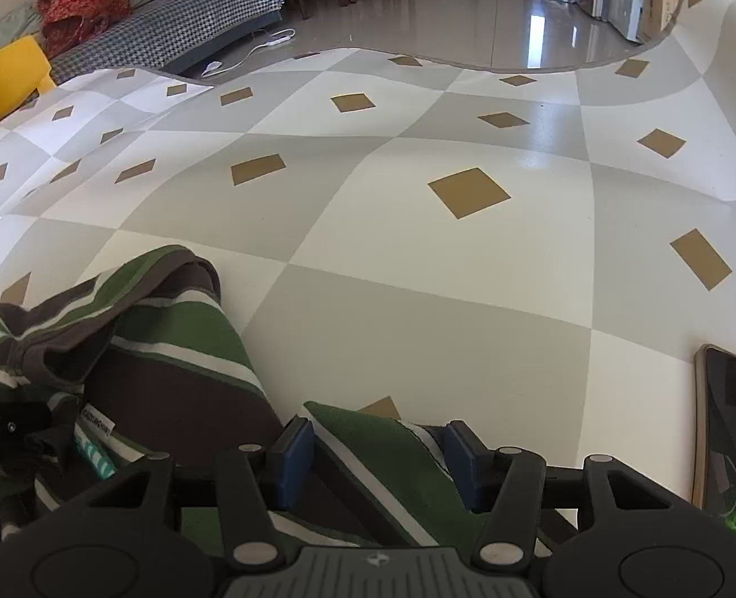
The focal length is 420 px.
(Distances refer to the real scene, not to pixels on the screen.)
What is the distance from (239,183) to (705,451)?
1.148ft

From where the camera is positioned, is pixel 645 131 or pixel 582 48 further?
pixel 582 48

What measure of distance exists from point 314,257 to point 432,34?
1.810 m

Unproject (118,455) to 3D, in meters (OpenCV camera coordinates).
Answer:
(-0.120, 0.072, 0.164)

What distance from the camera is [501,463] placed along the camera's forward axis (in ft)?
0.304

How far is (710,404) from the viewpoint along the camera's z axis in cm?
14.9

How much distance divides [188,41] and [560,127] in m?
1.525

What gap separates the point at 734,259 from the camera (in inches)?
8.56

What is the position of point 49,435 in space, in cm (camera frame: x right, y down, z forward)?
(-15.9, 6.3, 15.5)

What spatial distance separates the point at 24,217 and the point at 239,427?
1.462 ft

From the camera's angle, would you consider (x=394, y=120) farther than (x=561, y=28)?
No

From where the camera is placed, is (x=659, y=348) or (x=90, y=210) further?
(x=90, y=210)

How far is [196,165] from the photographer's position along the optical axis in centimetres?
36.7

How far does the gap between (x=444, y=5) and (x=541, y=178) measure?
247.9 cm

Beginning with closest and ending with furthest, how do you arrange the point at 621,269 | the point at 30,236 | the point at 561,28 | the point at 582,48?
1. the point at 621,269
2. the point at 30,236
3. the point at 582,48
4. the point at 561,28

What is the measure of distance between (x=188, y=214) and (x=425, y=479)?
25.7cm

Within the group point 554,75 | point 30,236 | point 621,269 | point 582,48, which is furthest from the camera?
point 582,48

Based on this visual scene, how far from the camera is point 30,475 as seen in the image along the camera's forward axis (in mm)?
143

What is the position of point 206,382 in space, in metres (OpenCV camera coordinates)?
(-0.074, 0.037, 0.179)

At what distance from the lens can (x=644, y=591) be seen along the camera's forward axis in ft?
0.125

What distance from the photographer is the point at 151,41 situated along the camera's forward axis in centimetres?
112.0

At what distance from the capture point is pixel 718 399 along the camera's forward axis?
0.150m

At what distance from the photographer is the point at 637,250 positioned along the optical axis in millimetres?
226
